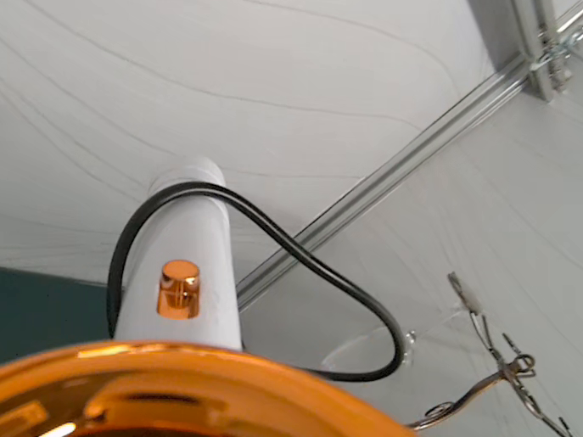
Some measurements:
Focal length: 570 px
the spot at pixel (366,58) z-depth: 693 mm.
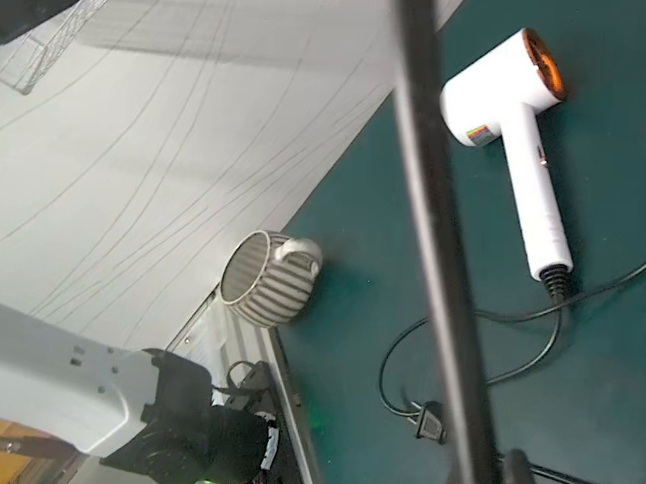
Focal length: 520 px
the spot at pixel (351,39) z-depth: 730 mm.
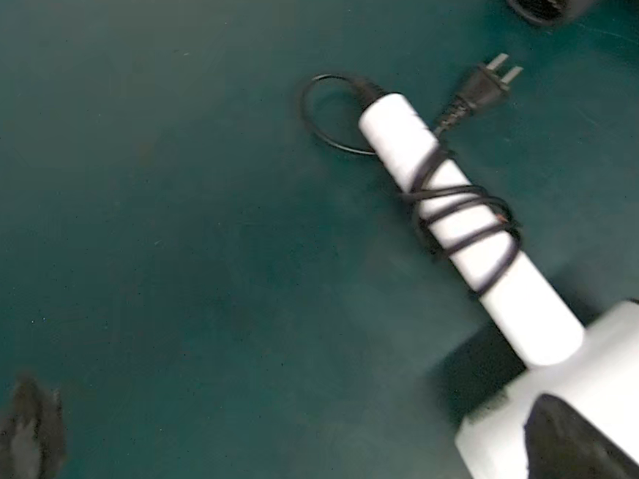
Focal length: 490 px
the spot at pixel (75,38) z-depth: 403 mm.
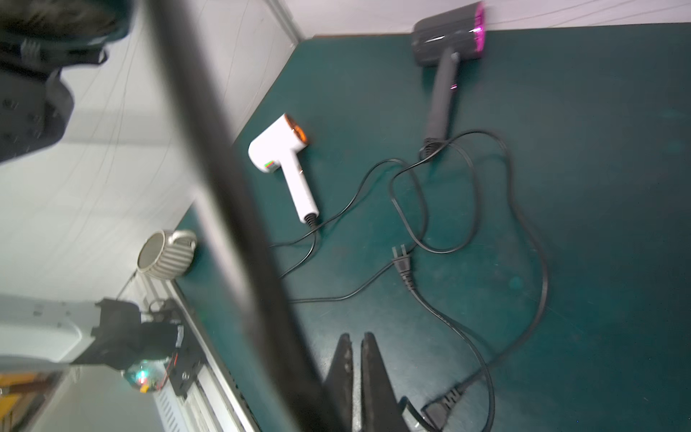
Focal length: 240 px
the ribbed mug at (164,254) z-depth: 457 mm.
